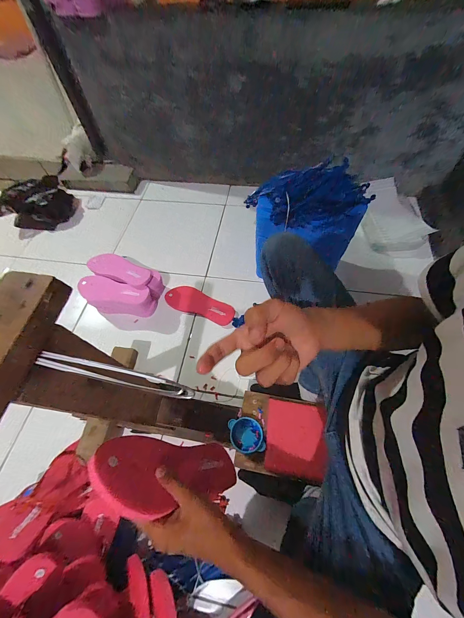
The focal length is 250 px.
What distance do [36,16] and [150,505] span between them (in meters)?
1.297

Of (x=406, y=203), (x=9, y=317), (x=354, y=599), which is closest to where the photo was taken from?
(x=9, y=317)

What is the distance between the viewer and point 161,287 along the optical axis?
837mm

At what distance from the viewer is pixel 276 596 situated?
26.6 cm

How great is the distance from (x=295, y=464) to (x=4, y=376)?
527mm

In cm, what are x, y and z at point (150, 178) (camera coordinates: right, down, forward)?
(-38.3, -61.1, 116.7)

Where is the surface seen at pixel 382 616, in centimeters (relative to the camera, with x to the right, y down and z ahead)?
(15.7, 32.1, 26.0)

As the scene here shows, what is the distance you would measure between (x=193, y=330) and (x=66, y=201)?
0.827m

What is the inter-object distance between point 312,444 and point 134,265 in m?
0.713

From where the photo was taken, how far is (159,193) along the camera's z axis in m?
1.158

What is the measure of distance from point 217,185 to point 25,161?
100.4 cm

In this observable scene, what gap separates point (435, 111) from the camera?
0.735 meters

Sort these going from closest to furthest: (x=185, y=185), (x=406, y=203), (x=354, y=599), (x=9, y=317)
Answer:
(x=9, y=317)
(x=354, y=599)
(x=406, y=203)
(x=185, y=185)

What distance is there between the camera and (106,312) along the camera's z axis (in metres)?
0.823

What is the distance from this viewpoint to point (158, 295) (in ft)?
2.716

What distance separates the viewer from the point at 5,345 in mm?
204

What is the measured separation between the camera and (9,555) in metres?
0.424

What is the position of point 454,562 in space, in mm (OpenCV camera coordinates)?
(170, 194, 191)

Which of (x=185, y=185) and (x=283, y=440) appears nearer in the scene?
(x=283, y=440)

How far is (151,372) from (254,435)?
352mm

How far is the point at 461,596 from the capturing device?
18.5 centimetres

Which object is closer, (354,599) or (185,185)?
(354,599)

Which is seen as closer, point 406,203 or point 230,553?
point 230,553
